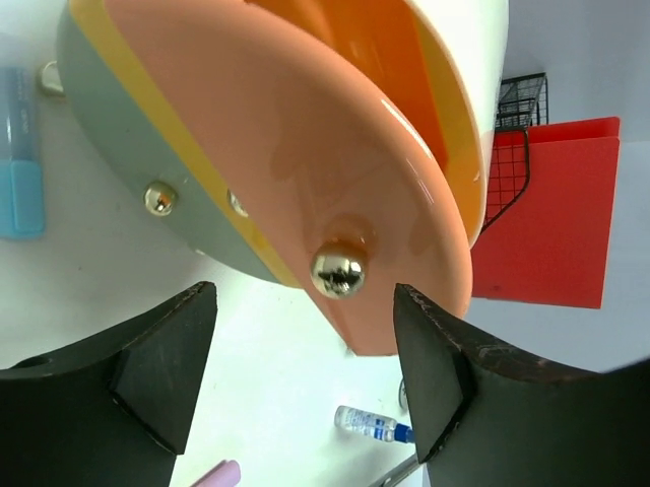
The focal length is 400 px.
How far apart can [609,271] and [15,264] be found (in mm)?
962

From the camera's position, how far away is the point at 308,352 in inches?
20.45

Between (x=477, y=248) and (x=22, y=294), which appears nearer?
(x=22, y=294)

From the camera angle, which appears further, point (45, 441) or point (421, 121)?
point (421, 121)

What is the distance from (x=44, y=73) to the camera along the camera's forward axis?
0.806 ft

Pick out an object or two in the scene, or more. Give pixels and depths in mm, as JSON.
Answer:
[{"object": "gold knob", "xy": [336, 271], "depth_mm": 152}]

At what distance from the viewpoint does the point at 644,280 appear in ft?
2.533

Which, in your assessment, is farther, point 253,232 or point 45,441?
point 253,232

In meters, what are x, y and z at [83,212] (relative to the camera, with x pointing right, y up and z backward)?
(-0.163, 0.024, -0.276)

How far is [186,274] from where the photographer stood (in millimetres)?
352

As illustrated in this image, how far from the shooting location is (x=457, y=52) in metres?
0.148

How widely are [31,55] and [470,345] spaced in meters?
0.296

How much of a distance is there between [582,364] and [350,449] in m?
0.519

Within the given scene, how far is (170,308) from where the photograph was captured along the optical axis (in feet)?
0.370

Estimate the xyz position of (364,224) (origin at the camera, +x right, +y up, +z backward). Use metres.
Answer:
(0.017, 0.008, -0.145)

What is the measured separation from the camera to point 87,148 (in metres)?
0.277

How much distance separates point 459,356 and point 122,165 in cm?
25.8

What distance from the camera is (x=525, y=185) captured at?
1.278 feet
